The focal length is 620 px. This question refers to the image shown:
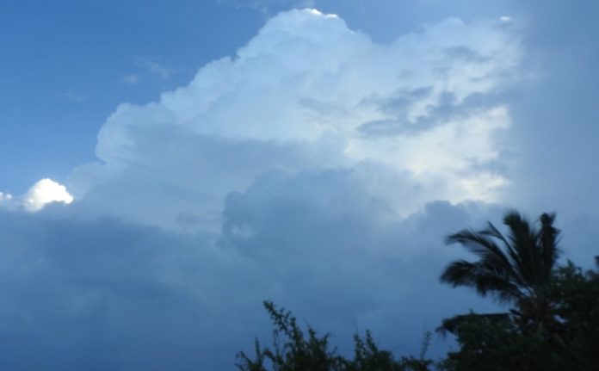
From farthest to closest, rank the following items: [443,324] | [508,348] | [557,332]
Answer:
1. [443,324]
2. [557,332]
3. [508,348]

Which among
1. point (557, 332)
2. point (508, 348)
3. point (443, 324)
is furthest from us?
point (443, 324)

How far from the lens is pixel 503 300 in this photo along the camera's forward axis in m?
21.3

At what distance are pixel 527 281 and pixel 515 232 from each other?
5.66 ft

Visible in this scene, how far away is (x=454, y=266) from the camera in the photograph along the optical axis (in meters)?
22.2

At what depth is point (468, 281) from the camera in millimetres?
21953

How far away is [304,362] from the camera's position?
1121 cm

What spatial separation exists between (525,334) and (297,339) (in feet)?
15.3

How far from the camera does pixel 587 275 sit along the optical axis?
493 inches

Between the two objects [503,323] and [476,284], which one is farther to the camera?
[476,284]

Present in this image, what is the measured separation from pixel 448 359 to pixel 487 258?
34.7 ft

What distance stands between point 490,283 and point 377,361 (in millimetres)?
11433

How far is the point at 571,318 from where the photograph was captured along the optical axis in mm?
12039

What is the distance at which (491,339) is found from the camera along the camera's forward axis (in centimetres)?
1138

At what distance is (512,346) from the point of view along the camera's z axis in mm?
10922

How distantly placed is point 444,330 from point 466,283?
1810 mm

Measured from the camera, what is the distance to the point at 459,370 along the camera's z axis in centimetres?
1154

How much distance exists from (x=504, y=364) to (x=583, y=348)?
138cm

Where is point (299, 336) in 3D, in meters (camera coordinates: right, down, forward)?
(-0.01, 2.85, 11.75)

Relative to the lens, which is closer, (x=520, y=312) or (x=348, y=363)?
(x=348, y=363)

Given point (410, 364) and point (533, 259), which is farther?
point (533, 259)

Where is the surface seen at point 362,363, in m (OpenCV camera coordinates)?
(1.16, 3.26, 11.44)

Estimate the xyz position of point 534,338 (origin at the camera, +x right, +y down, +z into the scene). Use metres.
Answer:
(4.15, 2.70, 11.02)
